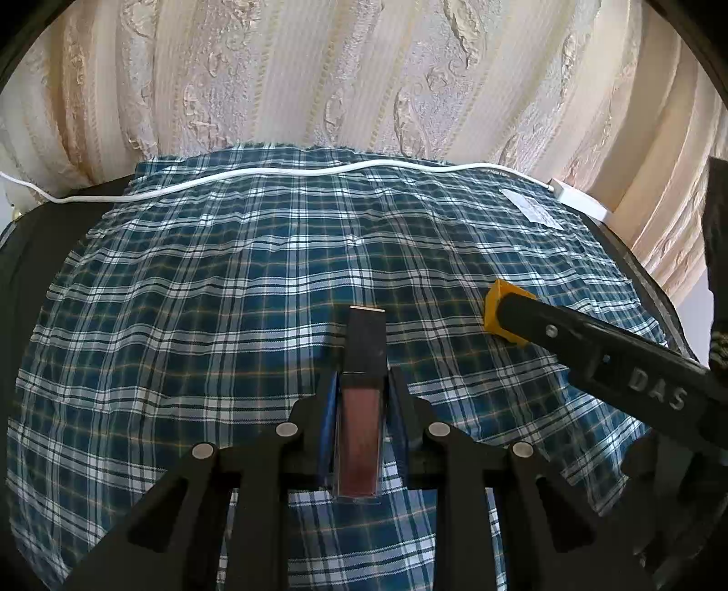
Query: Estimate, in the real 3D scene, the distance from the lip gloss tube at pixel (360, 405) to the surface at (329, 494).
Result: 4.2cm.
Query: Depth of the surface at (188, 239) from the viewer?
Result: 17.9cm.
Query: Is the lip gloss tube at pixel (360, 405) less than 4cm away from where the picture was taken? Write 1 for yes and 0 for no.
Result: 0
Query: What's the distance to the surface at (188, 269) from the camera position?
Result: 16.0cm.
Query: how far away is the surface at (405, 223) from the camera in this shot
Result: 21.9cm.
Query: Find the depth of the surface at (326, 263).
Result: 17.8cm.
